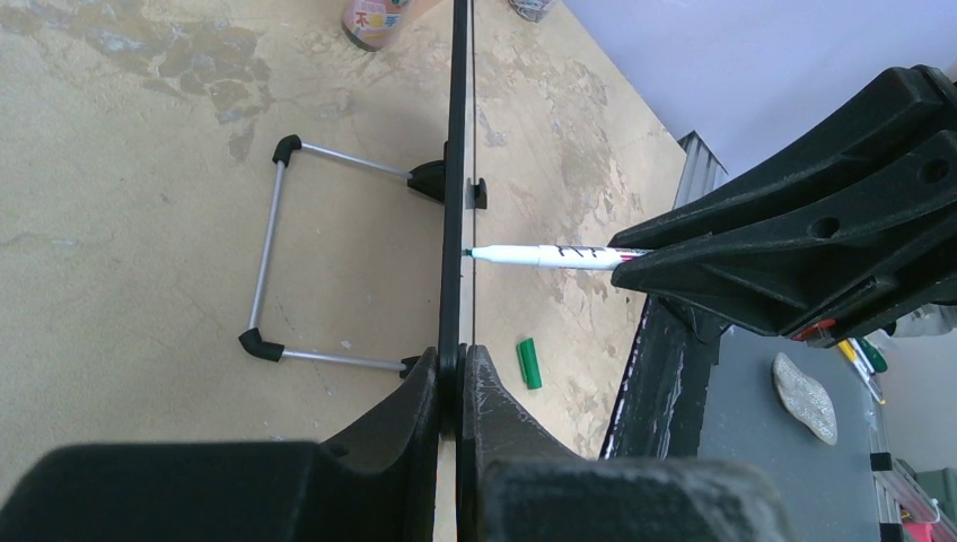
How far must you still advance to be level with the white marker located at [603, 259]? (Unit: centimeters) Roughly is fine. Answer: 7cm
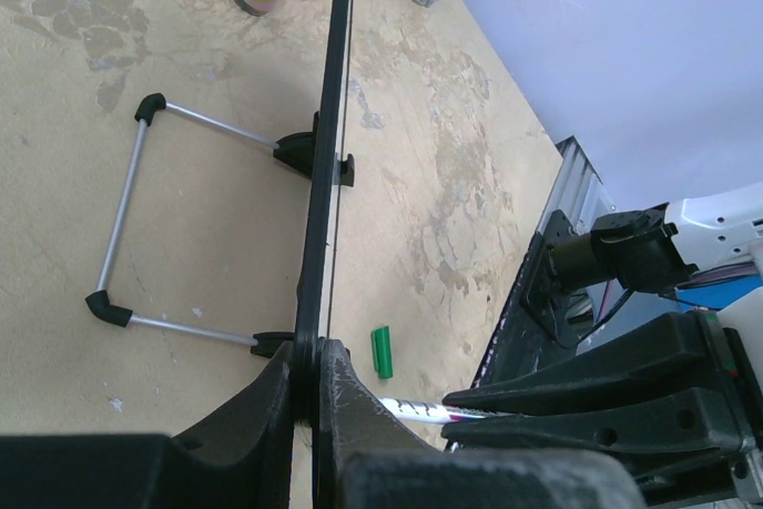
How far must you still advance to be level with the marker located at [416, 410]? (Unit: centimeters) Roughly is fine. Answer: 3cm
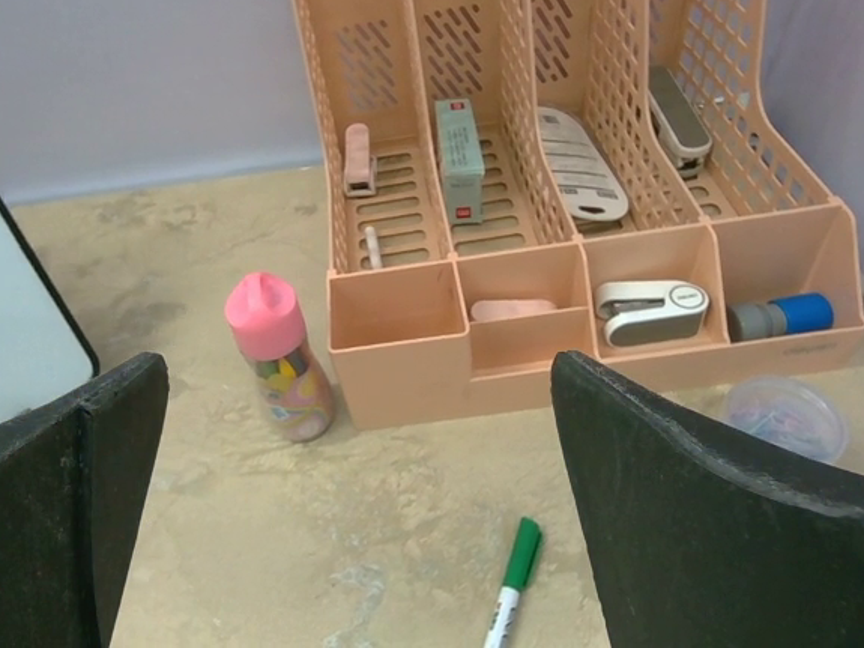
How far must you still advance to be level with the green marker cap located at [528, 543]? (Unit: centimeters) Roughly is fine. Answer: 4cm
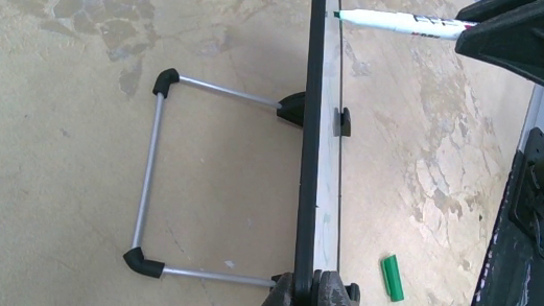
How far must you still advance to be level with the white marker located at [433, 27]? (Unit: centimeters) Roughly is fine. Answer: 14cm
